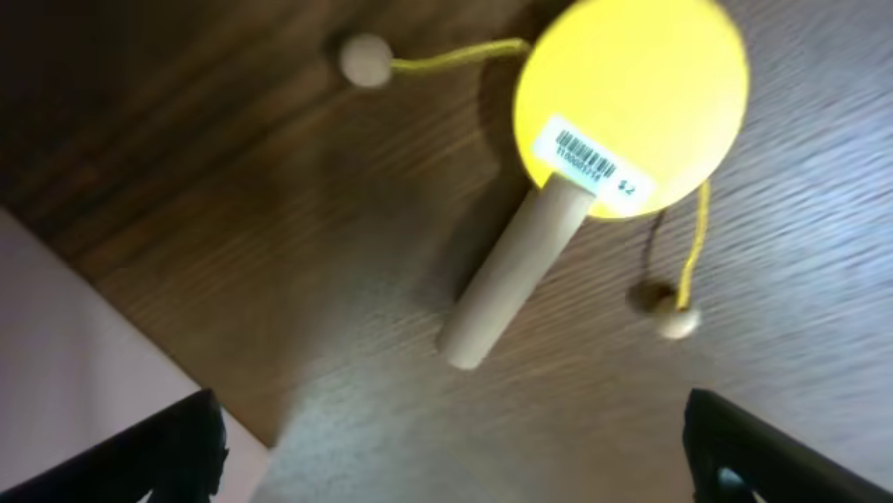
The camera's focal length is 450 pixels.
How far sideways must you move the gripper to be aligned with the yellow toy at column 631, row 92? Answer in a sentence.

For the fingers to line up with the yellow toy at column 631, row 92, the hand should shift 4.2 cm right.

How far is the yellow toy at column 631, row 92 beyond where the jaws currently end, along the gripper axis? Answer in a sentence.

In the gripper's forward direction, the gap from the tips to the yellow toy at column 631, row 92 measures 3.4 cm.

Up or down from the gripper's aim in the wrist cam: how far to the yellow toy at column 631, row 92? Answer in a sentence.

Viewed through the wrist-mounted camera, the yellow toy at column 631, row 92 is displaced vertically from the gripper's boresight by 6.1 cm up.

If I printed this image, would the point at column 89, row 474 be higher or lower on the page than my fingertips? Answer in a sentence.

In the image, the point at column 89, row 474 appears lower than the fingertips.

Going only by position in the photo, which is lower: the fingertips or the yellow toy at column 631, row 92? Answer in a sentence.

The fingertips are lower in the photo.

